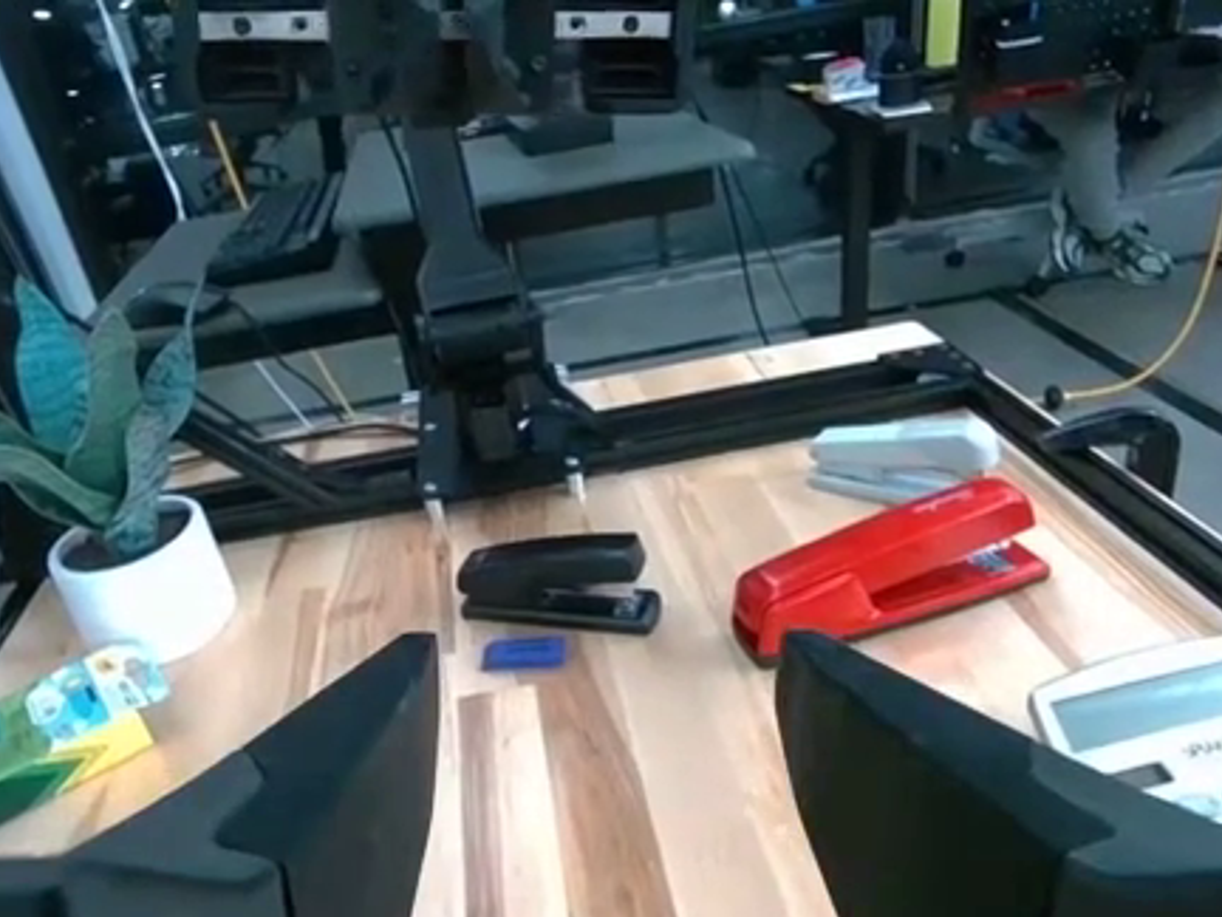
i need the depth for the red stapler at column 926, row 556 48.5 centimetres
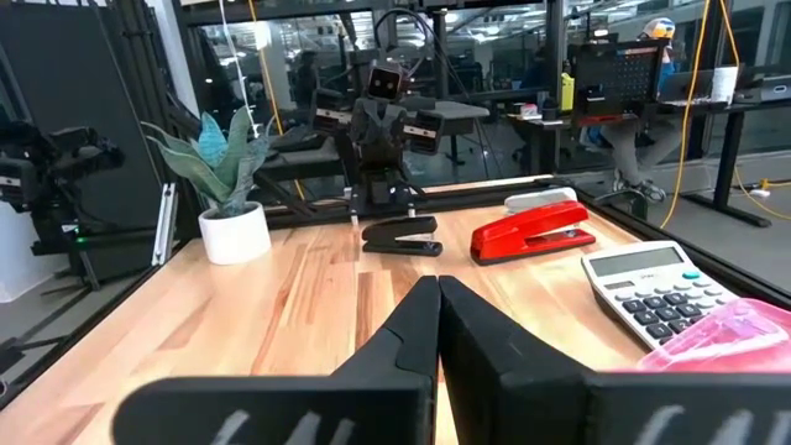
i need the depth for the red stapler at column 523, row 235 53.8 centimetres
